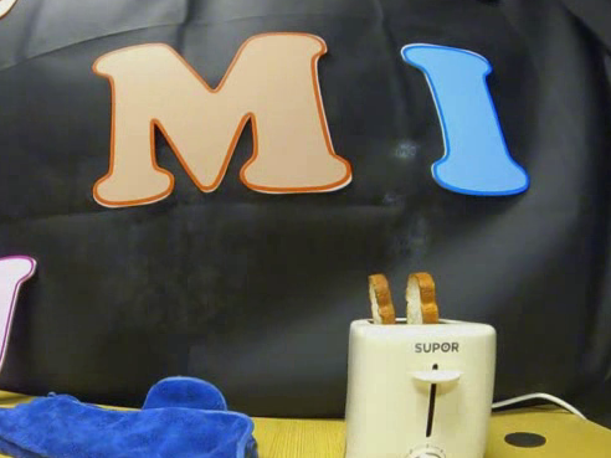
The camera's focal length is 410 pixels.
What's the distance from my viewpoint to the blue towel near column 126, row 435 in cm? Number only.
32.7
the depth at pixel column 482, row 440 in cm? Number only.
28.1
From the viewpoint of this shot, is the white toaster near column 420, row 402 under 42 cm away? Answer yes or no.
Yes.
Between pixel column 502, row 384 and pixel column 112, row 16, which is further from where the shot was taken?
pixel column 112, row 16
